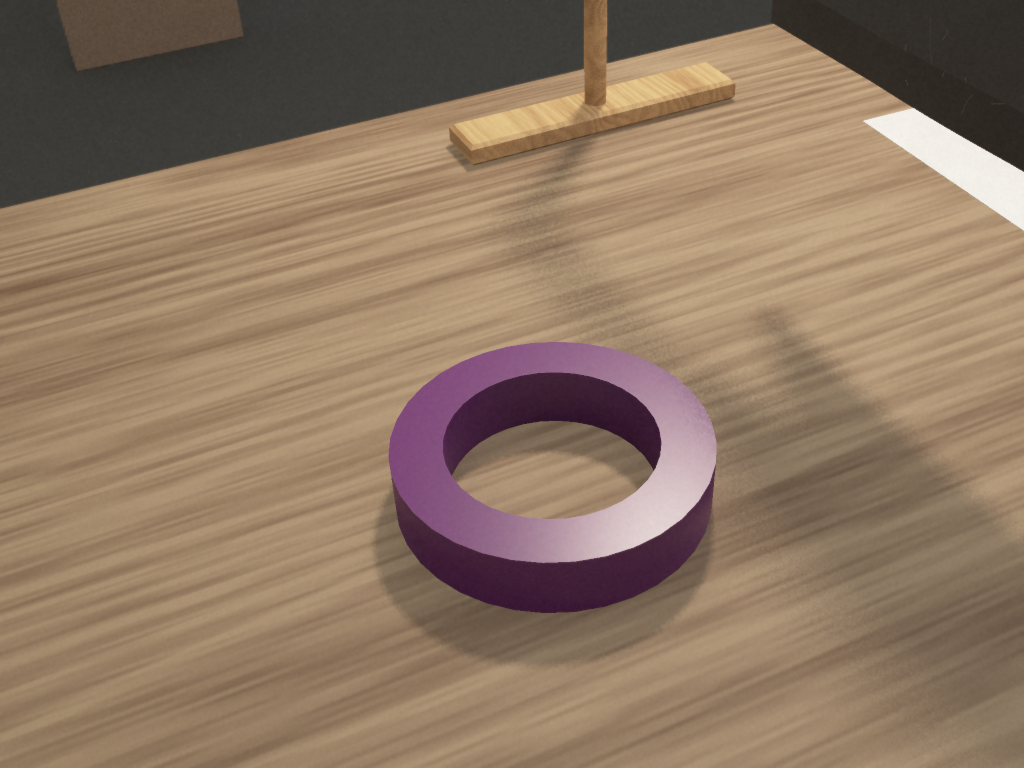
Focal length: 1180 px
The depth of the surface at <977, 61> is 36.1 centimetres.
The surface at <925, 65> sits 41.4 centimetres from the camera.
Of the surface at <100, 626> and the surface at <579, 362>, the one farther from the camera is the surface at <579, 362>.
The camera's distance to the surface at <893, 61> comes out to 42.9 centimetres.
